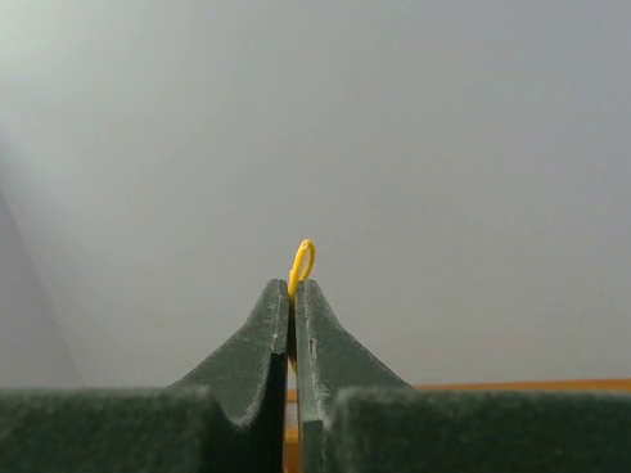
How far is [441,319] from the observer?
0.702 m

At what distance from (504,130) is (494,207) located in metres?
0.087

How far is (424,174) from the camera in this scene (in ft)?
2.132

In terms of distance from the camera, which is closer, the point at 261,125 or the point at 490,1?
the point at 490,1

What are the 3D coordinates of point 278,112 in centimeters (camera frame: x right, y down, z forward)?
(-4.7, -15.4, 69.1)

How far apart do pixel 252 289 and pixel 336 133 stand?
26.2 centimetres

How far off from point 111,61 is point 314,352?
0.767 meters

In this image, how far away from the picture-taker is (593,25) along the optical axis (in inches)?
21.32

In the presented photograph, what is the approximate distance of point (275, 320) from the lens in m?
0.111

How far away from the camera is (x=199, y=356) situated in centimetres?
88.4

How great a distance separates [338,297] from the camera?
74.7 cm

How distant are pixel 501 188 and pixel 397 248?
14.3 centimetres

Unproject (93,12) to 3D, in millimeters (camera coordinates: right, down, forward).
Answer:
(-302, -304, 742)

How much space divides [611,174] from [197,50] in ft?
1.644

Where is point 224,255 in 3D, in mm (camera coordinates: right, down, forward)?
(-131, 27, 796)

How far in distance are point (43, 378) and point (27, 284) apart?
16.7 centimetres

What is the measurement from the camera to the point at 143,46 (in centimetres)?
73.2

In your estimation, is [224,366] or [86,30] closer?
[224,366]

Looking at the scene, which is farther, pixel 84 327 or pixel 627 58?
pixel 84 327

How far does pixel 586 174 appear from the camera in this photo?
58.7 cm

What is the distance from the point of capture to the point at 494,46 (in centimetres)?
57.8

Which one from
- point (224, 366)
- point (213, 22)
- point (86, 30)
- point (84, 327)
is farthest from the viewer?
point (84, 327)

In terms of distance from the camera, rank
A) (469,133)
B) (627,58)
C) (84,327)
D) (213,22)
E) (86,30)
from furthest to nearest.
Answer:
(84,327)
(86,30)
(213,22)
(469,133)
(627,58)
